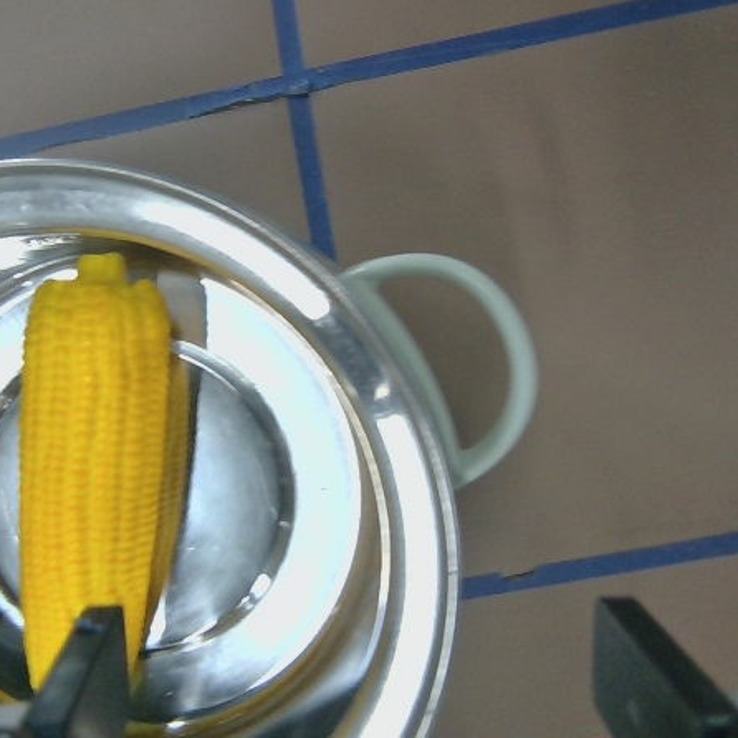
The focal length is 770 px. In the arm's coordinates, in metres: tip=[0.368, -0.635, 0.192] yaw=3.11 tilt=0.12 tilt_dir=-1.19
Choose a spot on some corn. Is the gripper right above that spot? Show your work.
Corn: pixel (101, 449)
Where the gripper would land: (350, 500)
Error right in the image: about -0.084 m
Error up in the image: about 0.024 m
Image right, in the arm's axes = (cos(yaw), sin(yaw)) = (cos(3.11), sin(3.11)) = (-1.000, 0.032)
Image up, in the arm's axes = (-sin(yaw), cos(yaw)) = (-0.032, -1.000)
Move = error right * image right + error up * image up = -0.084 * (-1.000, 0.032) + 0.024 * (-0.032, -1.000) = (0.083, -0.027) m
New position = tip + move = (0.368, -0.635) + (0.083, -0.027) = (0.451, -0.662) m
Distance to move = sqrt(0.083^2 + (-0.027)^2) = 0.087 m
Lined up (within 0.02 m)? 0.087 >= 0.02, so no
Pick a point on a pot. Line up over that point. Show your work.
Pot: pixel (306, 613)
Where the gripper would land: (350, 500)
Error right in the image: about -0.018 m
Error up in the image: about -0.045 m
Image right, in the arm's axes = (cos(yaw), sin(yaw)) = (cos(3.11), sin(3.11)) = (-1.000, 0.032)
Image up, in the arm's axes = (-sin(yaw), cos(yaw)) = (-0.032, -1.000)
Move = error right * image right + error up * image up = -0.018 * (-1.000, 0.032) + (-0.045) * (-0.032, -1.000) = (0.019, 0.044) m
New position = tip + move = (0.368, -0.635) + (0.019, 0.044) = (0.387, -0.591) m
Distance to move = sqrt(0.019^2 + 0.044^2) = 0.048 m
Lined up before the move (within 0.02 m)? 0.048 >= 0.02, so no
